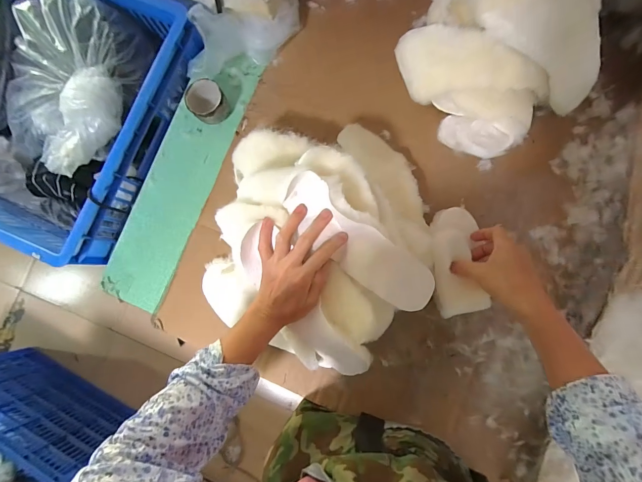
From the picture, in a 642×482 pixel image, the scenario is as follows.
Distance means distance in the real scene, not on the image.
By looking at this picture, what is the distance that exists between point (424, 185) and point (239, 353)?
1.221 ft

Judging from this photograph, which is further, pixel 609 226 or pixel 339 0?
pixel 339 0

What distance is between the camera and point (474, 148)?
0.461 metres

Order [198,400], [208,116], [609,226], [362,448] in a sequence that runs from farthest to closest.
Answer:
[208,116], [609,226], [362,448], [198,400]

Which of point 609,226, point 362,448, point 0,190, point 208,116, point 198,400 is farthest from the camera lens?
point 0,190

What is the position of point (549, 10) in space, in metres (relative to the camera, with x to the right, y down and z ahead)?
(0.285, -0.288, 0.387)

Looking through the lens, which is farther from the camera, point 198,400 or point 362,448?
point 362,448

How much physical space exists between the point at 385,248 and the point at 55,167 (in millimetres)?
564

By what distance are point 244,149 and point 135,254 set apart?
28.2 cm

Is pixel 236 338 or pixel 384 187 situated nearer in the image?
pixel 236 338

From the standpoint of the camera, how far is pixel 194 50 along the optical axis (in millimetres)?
562

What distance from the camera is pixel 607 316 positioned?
39.1cm

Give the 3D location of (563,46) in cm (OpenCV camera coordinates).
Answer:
(31.8, -25.5, 40.7)

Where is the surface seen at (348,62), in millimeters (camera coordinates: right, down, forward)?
(49, -321, 557)

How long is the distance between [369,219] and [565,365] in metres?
0.256

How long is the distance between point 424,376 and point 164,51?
2.159 ft

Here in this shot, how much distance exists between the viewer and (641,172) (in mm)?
407

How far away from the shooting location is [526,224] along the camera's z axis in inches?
18.43

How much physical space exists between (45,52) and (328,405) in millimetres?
746

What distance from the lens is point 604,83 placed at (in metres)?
0.485

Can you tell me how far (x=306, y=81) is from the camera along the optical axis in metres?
0.553

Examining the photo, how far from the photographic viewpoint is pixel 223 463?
3.772 feet

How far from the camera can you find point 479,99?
453 mm
